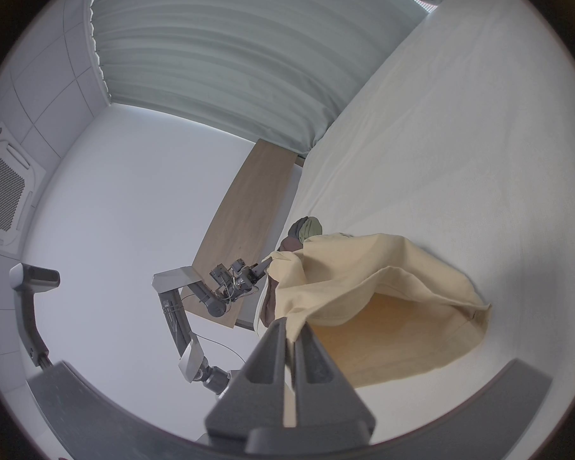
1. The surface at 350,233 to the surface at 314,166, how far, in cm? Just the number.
74.7
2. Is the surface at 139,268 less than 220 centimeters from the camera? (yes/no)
yes
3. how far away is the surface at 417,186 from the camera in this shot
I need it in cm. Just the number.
24.6
